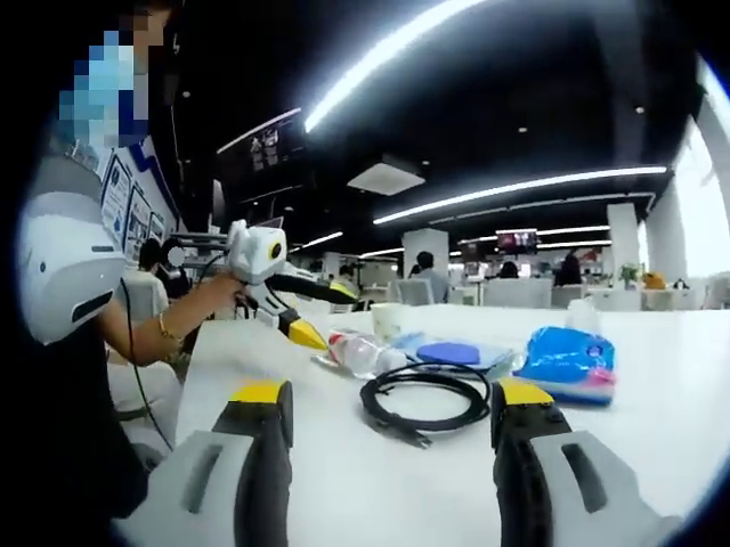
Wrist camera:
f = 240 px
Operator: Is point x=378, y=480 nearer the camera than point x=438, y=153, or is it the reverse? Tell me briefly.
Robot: It looks like point x=378, y=480 is nearer.
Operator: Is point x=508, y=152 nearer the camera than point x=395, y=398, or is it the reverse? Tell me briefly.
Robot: It looks like point x=395, y=398 is nearer.
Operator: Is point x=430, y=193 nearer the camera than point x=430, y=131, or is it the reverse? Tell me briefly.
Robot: It looks like point x=430, y=131 is nearer.
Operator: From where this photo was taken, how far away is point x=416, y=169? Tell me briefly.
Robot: It's roughly 3.74 m from the lens.
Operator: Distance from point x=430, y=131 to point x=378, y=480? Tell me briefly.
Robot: It comes to 3.55 m.
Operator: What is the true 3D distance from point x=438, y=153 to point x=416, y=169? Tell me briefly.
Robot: My estimate is 0.49 m.
